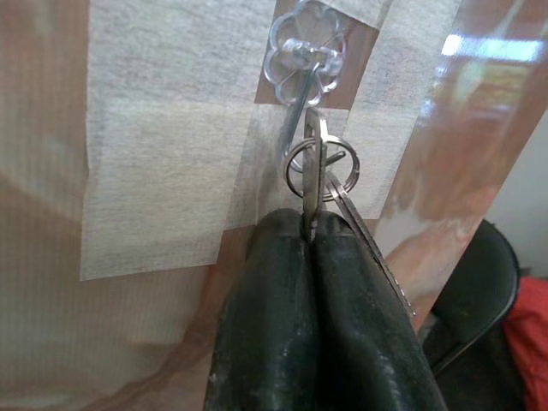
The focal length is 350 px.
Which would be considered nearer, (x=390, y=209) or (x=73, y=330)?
(x=73, y=330)

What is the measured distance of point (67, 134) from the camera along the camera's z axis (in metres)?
0.071

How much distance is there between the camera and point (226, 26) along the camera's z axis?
7.4 cm

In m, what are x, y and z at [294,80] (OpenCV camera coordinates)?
(0.006, -0.032, 0.090)

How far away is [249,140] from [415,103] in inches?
2.64

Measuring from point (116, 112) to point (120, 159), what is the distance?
11mm

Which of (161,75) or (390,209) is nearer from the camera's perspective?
(161,75)

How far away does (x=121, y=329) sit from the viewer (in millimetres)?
97

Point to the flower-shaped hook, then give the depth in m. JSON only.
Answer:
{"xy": [305, 47], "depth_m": 0.087}

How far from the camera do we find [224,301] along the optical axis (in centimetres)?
7.2

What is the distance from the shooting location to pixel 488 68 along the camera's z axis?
13.2 cm

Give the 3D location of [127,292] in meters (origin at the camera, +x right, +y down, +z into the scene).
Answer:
(-0.040, 0.025, 0.094)

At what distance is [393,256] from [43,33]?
0.155 m

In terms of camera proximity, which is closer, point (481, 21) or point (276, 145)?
point (276, 145)

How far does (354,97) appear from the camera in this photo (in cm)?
10.5

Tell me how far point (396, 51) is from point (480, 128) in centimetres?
7.4

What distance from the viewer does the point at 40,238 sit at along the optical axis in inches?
3.02

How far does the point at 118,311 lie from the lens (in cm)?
9.5
